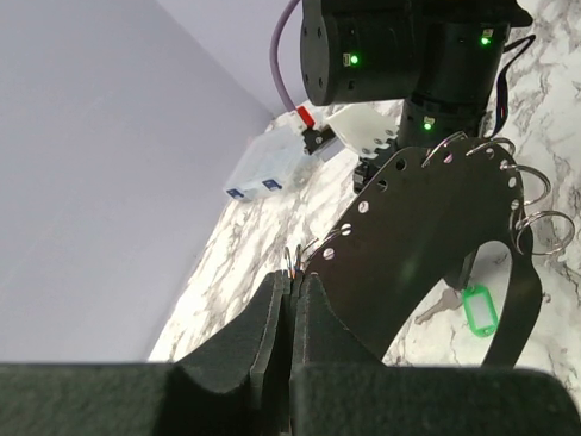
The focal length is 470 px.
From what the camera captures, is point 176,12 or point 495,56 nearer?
point 495,56

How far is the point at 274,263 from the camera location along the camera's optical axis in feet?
2.17

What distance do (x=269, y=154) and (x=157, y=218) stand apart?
9.05 inches

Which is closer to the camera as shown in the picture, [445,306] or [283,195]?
[445,306]

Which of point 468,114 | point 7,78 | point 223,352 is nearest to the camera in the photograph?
point 223,352

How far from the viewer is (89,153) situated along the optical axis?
0.78 meters

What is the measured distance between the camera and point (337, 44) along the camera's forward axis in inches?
9.97

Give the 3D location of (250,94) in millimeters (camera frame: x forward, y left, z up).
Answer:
(1051, 88, 275)

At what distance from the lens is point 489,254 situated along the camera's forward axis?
0.40 m

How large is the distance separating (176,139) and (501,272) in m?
0.68

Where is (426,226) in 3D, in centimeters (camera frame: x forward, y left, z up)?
(18.0, -5.4, -0.4)

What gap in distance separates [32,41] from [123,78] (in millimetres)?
146

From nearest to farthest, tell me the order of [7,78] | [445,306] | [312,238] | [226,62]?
[445,306]
[312,238]
[7,78]
[226,62]

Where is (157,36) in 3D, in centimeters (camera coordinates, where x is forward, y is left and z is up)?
(91.7, 25.5, 35.0)

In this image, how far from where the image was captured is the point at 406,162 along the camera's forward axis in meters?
0.18

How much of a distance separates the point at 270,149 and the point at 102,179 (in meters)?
0.28

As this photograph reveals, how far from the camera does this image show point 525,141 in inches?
17.66

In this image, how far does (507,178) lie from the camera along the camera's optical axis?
204 mm

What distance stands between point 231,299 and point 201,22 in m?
0.58

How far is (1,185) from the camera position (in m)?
0.69

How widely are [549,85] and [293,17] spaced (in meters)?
0.53

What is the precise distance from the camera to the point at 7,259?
67.2 cm
